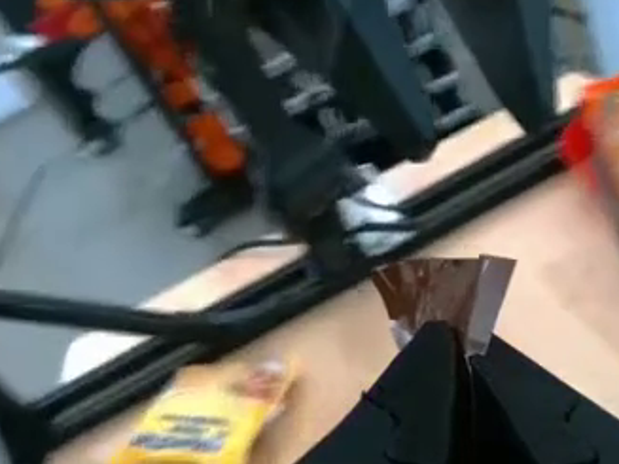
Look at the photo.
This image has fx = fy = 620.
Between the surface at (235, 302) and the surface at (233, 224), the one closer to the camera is the surface at (235, 302).
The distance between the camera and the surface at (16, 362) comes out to 8.5 ft.
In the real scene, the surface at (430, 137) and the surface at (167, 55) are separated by 7.8 ft, point to point.
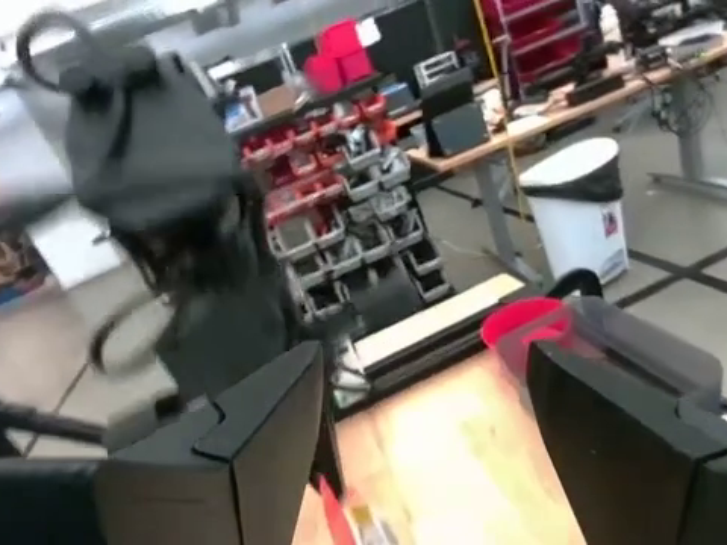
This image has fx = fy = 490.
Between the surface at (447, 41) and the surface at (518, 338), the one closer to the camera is the surface at (518, 338).
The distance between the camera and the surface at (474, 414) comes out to 1.9 ft.
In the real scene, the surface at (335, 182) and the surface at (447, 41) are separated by 9.7 ft, point to point.
